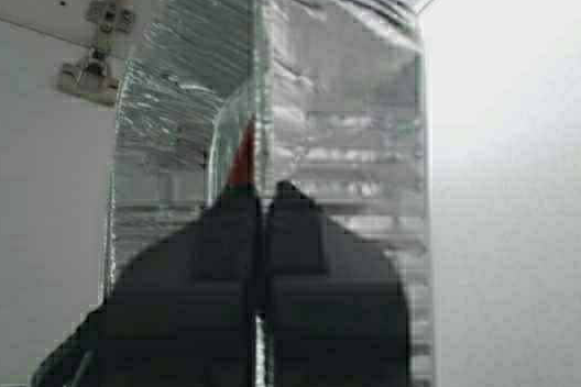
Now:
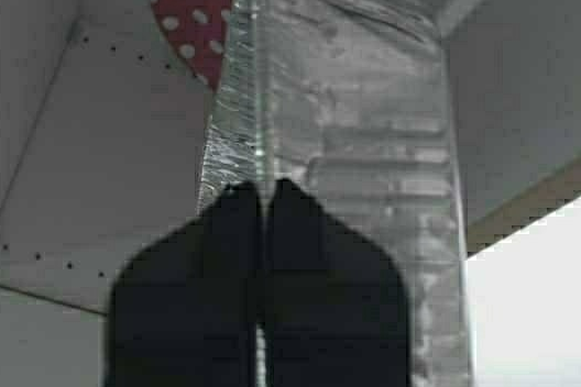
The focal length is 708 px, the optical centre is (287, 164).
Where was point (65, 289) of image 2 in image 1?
out of view
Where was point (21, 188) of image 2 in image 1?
out of view
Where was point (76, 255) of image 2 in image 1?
out of view
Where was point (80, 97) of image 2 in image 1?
out of view
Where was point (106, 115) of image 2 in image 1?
out of view
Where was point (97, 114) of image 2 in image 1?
out of view
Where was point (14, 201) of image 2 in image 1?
out of view
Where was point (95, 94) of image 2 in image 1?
out of view
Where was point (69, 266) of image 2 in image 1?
out of view
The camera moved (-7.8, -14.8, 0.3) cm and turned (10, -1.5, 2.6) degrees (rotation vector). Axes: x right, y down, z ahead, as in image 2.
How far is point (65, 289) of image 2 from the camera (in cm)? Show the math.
Match in image 1: out of view, so can't triangulate
Depth by eye: about 66.2 cm
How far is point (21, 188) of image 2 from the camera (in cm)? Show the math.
Match in image 1: out of view, so can't triangulate
Depth by eye: about 68.4 cm
